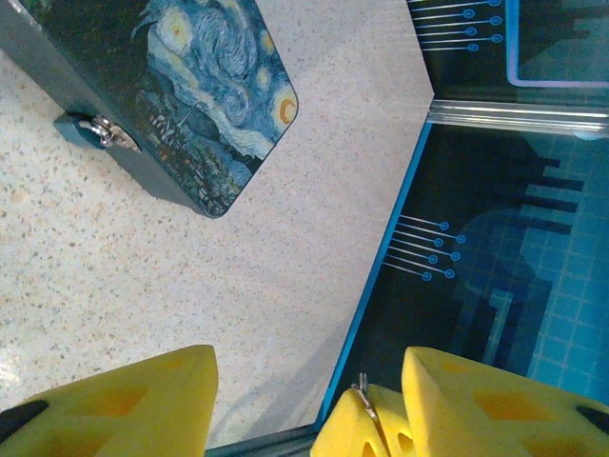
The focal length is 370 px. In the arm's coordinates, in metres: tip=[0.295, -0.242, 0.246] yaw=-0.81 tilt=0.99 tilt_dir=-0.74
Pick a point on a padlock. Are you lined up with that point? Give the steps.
Padlock: pixel (92, 129)
Where the gripper would land if lowered straight down: left of the picture
Error right in the picture ≈ 0.057 m
Error up in the picture ≈ 0.034 m
Picture right, in the arm's axes = (cos(yaw), sin(yaw)) = (cos(-0.81), sin(-0.81)) = (0.689, -0.724)
Picture up, in the arm's axes = (-sin(yaw), cos(yaw)) = (0.724, 0.689)
Move = error right × picture right + error up × picture up = 0.057 × (0.689, -0.724) + 0.034 × (0.724, 0.689) = (0.064, -0.018) m
Goal = tip + move = (0.295, -0.242) + (0.064, -0.018) = (0.359, -0.260) m
Distance to move = √(0.064² + (-0.018)²) = 0.066 m
Lined up (within 0.02 m)? 0.066 ≥ 0.02, so no
